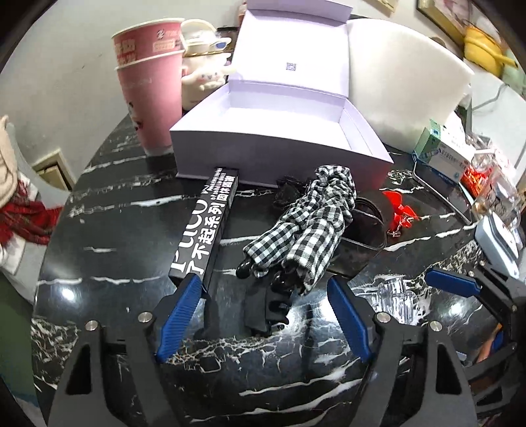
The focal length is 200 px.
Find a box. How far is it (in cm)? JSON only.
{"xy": [196, 254], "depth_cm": 13.1}
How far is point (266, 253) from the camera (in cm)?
11.1
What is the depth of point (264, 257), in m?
0.110
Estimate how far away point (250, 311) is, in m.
0.112
